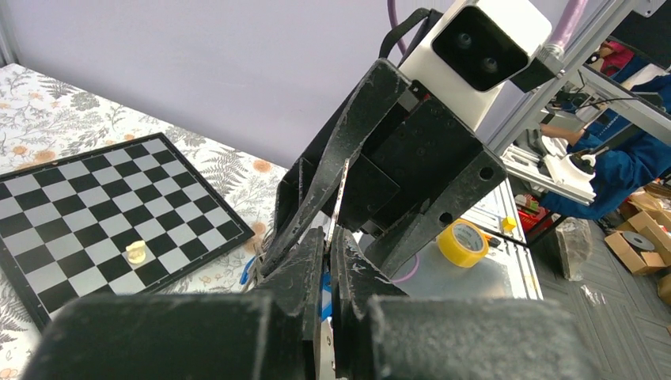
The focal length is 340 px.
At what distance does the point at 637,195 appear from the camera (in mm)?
2824

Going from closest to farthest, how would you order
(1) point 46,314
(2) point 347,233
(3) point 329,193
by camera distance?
(2) point 347,233
(3) point 329,193
(1) point 46,314

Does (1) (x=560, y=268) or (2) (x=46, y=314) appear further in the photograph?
(1) (x=560, y=268)

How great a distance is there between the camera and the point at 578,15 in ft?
0.528

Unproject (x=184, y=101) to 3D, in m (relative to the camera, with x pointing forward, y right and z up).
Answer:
(0.755, -0.340, 0.205)

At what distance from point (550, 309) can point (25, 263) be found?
0.634 m

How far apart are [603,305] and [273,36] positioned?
254.0 centimetres

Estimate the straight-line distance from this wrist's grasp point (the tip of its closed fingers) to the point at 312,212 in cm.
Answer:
1.9

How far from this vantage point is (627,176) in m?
1.123

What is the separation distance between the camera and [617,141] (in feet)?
3.725

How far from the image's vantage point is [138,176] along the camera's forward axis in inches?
24.52

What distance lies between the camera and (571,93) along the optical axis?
0.769 meters

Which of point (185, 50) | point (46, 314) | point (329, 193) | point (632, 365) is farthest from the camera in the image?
point (632, 365)

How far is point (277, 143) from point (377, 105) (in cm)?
63.8

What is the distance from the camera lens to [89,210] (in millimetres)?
549

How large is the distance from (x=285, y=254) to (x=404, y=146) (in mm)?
93

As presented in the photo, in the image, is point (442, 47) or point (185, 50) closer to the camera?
point (442, 47)

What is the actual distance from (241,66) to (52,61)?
44.5 centimetres

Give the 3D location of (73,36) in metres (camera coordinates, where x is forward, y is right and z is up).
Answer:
(0.696, -0.544, 0.324)

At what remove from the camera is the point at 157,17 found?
0.641 m

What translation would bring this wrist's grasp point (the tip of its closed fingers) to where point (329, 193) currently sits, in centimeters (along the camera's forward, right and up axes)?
(2.0, -0.2, 1.9)

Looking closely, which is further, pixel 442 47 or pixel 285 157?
pixel 285 157

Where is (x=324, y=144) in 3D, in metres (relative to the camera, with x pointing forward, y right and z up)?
(0.204, -0.007, 0.029)

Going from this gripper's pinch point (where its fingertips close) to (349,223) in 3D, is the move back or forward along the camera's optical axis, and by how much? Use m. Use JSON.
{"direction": "forward", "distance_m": 0.076}

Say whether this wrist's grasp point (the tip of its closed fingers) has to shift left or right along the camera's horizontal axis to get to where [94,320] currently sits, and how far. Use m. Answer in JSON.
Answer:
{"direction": "left", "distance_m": 0.021}

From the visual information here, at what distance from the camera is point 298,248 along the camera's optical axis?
0.113 meters

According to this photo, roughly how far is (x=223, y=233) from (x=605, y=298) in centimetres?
257.2
